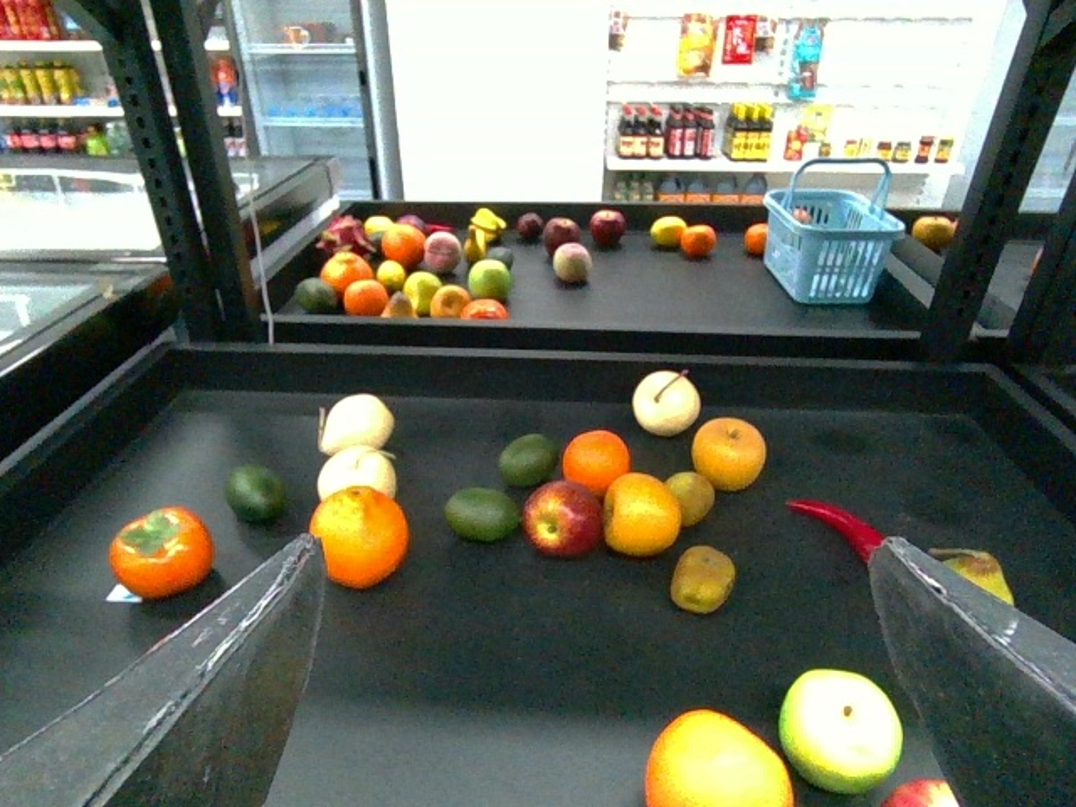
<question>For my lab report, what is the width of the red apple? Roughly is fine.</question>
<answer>Close to 3 in.</answer>
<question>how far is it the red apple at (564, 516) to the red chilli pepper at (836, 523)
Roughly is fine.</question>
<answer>I get 12 in.</answer>
